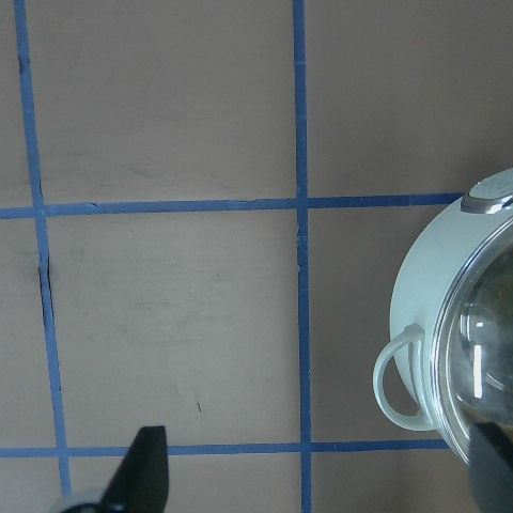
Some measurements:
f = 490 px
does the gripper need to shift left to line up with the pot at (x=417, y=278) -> No
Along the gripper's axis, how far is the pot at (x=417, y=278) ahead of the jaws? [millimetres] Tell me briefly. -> Still 234 mm.
